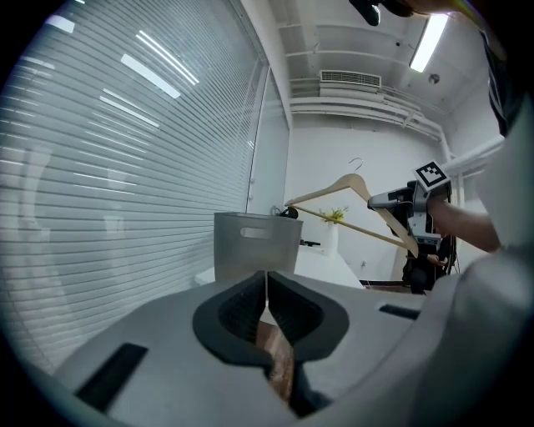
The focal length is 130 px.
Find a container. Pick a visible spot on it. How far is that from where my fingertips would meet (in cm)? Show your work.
Where the fingertips would meet: at (274, 269), depth: about 11.0 cm
Container: at (254, 247), depth: about 31.6 cm
Ahead = object depth - fingertip depth = 31.6 - 11.0 = 20.6 cm
Right of the fingertips: about -3.9 cm
Down from the fingertips: about 4.0 cm
Straight-line distance = sqrt(ahead^2 + right^2 + down^2) = sqrt(20.6^2 + (-3.9)^2 + 4.0^2) = 21.3 cm
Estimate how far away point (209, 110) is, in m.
0.40
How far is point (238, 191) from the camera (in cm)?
68.2
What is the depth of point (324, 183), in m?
1.90
